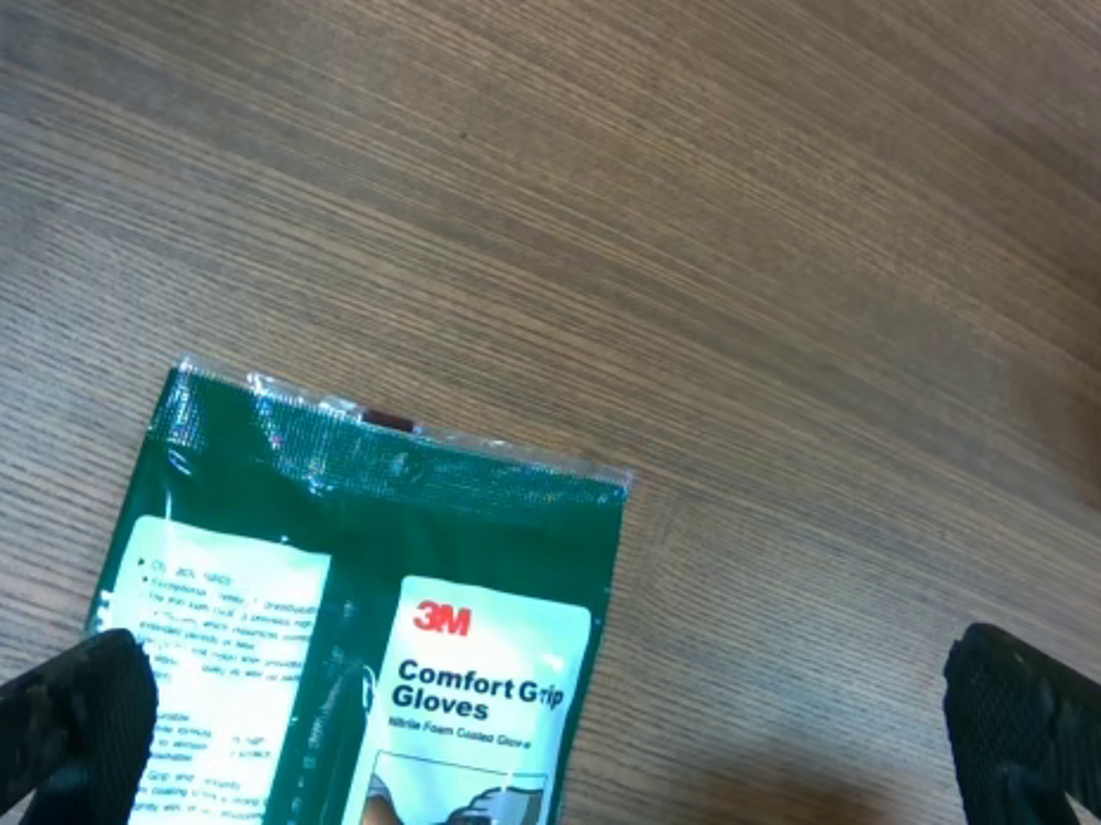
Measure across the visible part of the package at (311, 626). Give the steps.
Physical size ≈ 13.7 cm
Edges: (102, 575), (583, 693)
Size in pixels = sqrt((583 - 102)^2 + (693 - 575)^2) = 495 px
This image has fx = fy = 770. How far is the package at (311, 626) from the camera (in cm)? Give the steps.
Depth = focal length * physical size / size in pixels = 770 * 13.7 / 495 = 21.3 cm
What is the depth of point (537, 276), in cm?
24.8
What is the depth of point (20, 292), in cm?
20.2
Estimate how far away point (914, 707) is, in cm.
27.7
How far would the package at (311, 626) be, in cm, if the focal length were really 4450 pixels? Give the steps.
Depth = focal length * physical size / size in pixels = 4450 * 13.7 / 495 = 123.2 cm
